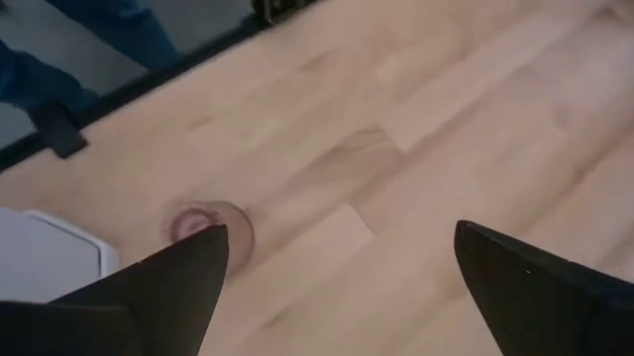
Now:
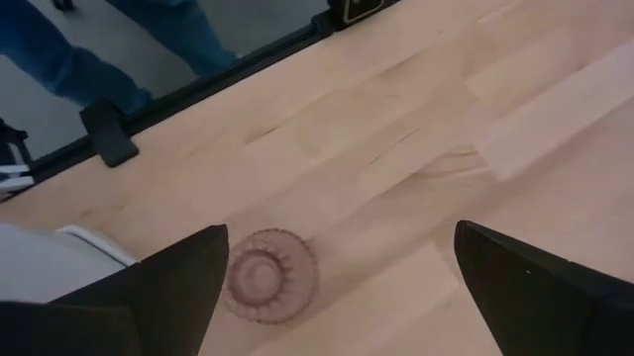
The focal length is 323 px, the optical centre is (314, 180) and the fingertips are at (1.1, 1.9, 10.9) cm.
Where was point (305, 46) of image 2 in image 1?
[233, 43]
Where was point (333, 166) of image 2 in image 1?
[265, 147]
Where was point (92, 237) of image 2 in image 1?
[52, 219]
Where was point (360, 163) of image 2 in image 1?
[287, 143]
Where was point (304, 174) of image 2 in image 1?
[241, 155]
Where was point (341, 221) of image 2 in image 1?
[273, 191]
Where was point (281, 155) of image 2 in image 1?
[221, 140]
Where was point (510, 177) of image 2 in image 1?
[410, 148]
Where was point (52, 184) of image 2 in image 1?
[9, 175]
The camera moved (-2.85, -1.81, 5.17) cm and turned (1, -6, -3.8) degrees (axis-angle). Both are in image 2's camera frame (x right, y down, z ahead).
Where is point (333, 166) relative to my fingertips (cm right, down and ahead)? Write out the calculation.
Match in image 1: (265, 147)
Lens distortion: small
Without the rotation = (265, 147) rotated by (-1, 6, 3.8) degrees = (301, 151)
Parallax in x = 301 - 333 = -32 px
Pixels from centre = 301 - 314 = -13 px
Depth = (focal length * move right - pixels from centre * move ahead) / parallax = (323 * (-2.85) - (-13) * 5.17) / (-32) = (-920.55 - (-67.21)) / (-32) = -853.34 / (-32) = 26.7 cm
Right of the camera = (x - centre x) * depth / focal length = (333 - 314) * 26.7 / 323 = 1.6 cm
Down from the camera = (y - centre y) * depth / focal length = (166 - 180) * 26.7 / 323 = -1.2 cm
From the fingertips = (right, down, depth) - fingertips = (1.6, -1.2, 26.7) - (1.1, 1.9, 10.9) = (0.5, -3.1, 15.8) cm
Between the fingers? no
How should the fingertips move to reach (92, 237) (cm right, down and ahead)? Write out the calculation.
Match in image 1: (52, 219)
Lens distortion: small
Without the rotation = (52, 219) rotated by (-1, 6, 3.8) degrees = (101, 206)
Parallax in y = 206 - 237 = -31 px
Pixels from centre = 206 - 180 = 26 px
Depth = (focal length * move down - pixels from centre * move ahead) / parallax = (323 * (-1.81) - 26 * 5.17) / (-31) = (-584.63 - 134.42) / (-31) = -719.05 / (-31) = 23.2 cm
Right of the camera: about -16.1 cm
Down from the camera: about 4.2 cm
From the fingertips = (right, down, depth) - fingertips = (-16.1, 4.2, 23.2) - (1.1, 1.9, 10.9) = (-17.2, 2.3, 12.3) cm
Between the fingers? no
